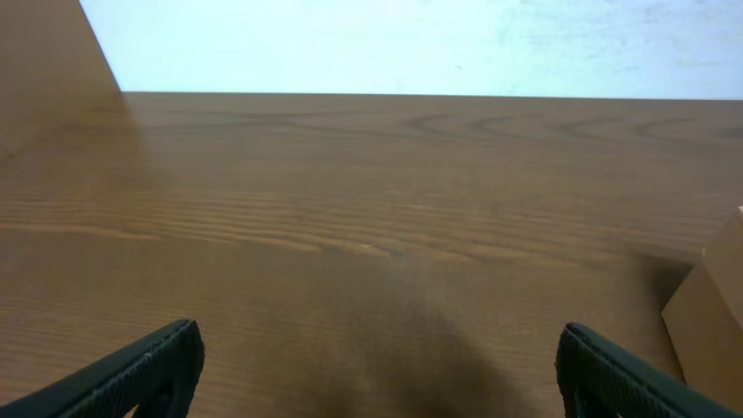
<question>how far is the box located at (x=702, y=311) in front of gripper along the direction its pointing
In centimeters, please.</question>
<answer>Close to 10.5 cm.</answer>
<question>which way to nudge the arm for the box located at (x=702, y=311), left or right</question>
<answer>Going by the photo, right.</answer>
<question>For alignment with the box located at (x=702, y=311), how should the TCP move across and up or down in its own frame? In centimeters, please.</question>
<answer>You'd move 19.9 cm to the right and 8.2 cm down.</answer>
